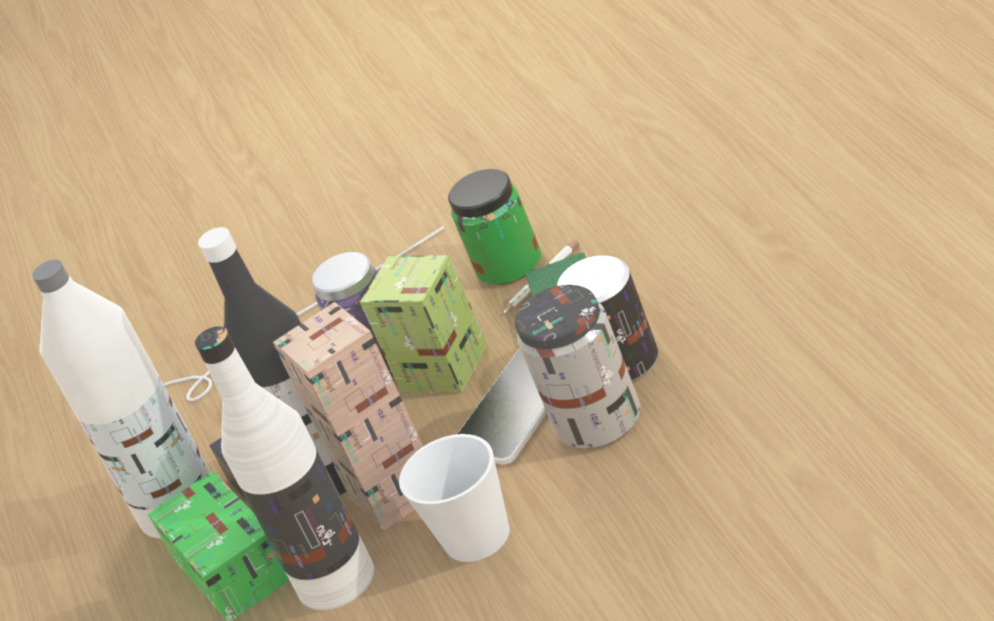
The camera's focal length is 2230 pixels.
viewer distance to the cup at <458, 495> (m) = 1.98
distance the cup at <458, 495> to the box at <219, 546> (m) = 0.25
lens-to-bottle at <116, 394> distance (m) = 2.11
